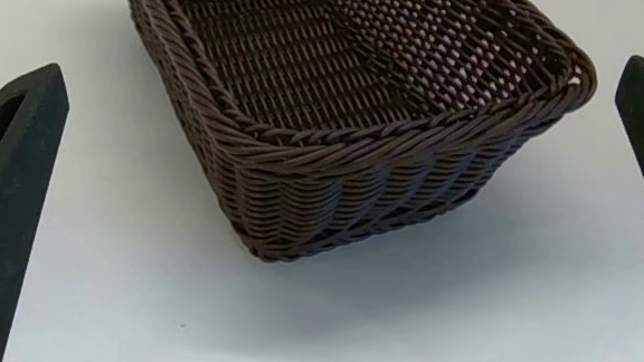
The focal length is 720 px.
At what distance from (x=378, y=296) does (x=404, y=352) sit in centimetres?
3.0

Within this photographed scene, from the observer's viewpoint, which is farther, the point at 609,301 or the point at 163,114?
the point at 163,114

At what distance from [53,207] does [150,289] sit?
0.071m

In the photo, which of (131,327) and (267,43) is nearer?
(131,327)

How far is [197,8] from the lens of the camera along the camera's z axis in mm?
483

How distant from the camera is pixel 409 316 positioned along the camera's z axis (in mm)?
333

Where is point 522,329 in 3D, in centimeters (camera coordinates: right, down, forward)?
(8.9, 6.5, 33.6)

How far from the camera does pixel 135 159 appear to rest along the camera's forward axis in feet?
1.268

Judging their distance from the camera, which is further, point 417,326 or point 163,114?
point 163,114

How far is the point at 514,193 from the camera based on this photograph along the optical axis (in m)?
0.399

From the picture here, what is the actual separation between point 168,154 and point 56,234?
0.077 metres

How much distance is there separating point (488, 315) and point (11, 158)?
0.913ft

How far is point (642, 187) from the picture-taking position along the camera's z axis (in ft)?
1.362

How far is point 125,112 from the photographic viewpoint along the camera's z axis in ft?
1.355

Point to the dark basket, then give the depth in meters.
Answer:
(329, 53), 0.458 meters

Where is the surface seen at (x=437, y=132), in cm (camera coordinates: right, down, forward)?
(4.6, -2.0, 29.3)

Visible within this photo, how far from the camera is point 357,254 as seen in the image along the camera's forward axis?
35.6 cm

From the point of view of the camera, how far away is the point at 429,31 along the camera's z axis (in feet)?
1.374
